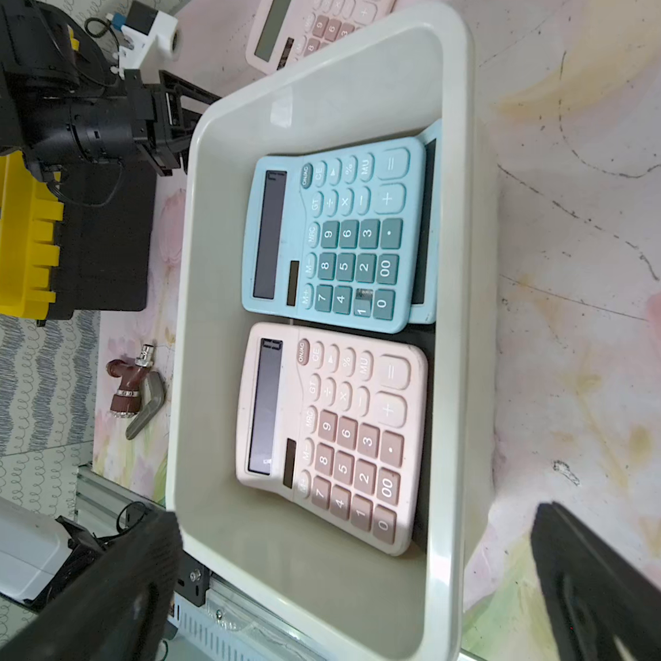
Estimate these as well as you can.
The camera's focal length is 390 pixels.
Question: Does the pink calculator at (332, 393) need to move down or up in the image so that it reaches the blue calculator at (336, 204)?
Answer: Up.

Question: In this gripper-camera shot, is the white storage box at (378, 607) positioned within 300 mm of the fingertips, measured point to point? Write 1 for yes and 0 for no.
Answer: 1

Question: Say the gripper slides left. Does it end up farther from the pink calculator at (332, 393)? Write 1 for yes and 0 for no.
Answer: 0

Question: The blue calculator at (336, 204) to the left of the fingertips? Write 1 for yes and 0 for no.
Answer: 1

